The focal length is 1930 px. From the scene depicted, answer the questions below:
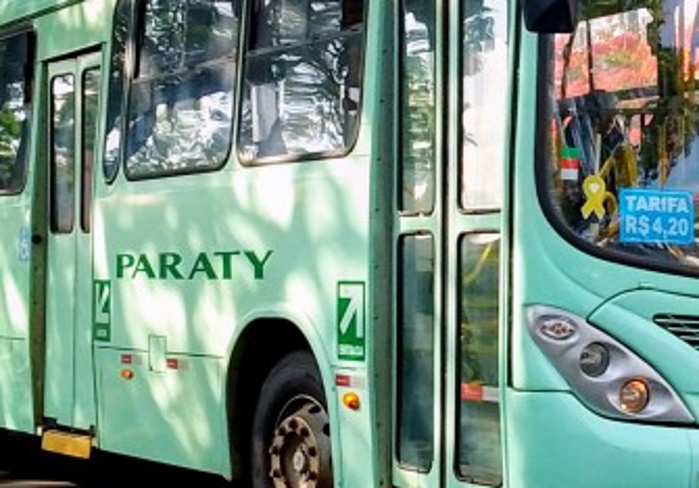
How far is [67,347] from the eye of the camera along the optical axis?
39.7 feet

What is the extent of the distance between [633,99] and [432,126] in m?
1.01

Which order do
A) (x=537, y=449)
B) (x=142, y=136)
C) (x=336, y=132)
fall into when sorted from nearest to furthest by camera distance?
1. (x=537, y=449)
2. (x=336, y=132)
3. (x=142, y=136)

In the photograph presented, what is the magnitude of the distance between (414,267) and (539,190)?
3.34 ft

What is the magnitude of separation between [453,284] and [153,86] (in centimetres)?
358

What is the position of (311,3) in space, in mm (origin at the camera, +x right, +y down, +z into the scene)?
(-181, -1163, 9284)

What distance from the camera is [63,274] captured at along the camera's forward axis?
1222 cm

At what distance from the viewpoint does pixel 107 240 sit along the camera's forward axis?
455 inches

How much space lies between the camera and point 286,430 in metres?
9.37

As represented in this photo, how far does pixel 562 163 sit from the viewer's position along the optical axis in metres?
7.51

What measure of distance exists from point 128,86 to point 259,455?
2.74m

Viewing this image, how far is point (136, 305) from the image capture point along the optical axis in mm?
11091

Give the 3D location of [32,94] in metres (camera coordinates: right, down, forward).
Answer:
(-2.12, -1.00, 12.99)

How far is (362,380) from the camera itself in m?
8.49

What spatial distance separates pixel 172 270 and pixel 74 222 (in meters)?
1.74

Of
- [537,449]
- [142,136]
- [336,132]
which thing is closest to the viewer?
[537,449]

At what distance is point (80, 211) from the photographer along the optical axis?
12.1 metres

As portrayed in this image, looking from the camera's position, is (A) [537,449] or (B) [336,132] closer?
(A) [537,449]

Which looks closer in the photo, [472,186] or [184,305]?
[472,186]

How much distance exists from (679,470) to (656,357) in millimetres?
437

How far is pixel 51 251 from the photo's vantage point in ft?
41.1

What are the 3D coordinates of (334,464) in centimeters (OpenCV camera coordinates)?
(-7, 100, 874)

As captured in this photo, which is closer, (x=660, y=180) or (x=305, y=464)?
(x=660, y=180)
